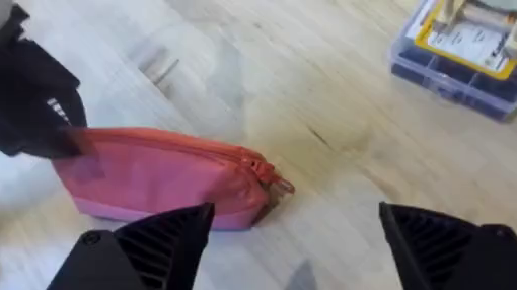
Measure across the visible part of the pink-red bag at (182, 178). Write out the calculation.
Physical size ≈ 24.0 cm
Edge pixels: (54, 167), (293, 188)
Size in the image = √((293 - 54)² + (188 - 167)²) = 240 px
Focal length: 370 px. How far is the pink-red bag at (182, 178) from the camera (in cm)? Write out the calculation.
Distance from the camera = focal length × physical size / size in the image = 370 × 24.0 / 240 = 37.0 cm
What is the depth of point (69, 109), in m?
0.344
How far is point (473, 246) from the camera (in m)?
0.129
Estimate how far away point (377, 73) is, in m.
0.414
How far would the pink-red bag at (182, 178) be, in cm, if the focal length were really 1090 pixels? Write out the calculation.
Distance from the camera = focal length × physical size / size in the image = 1090 × 24.0 / 240 = 109.0 cm
